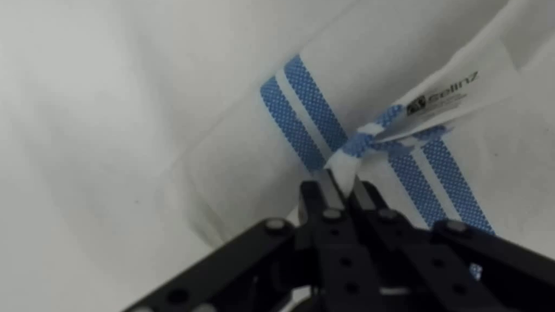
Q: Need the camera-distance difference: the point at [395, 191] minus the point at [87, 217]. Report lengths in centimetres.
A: -4.4 cm.
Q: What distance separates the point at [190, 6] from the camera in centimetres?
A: 19.2 cm.
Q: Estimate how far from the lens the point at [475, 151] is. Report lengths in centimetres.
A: 19.5 cm.
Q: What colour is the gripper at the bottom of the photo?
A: black
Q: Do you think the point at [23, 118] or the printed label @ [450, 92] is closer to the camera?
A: The printed label @ [450, 92].
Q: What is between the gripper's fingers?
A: a pinched fold of the striped cloth
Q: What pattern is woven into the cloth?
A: The cloth has pairs of parallel stripes with a fine checkered texture.
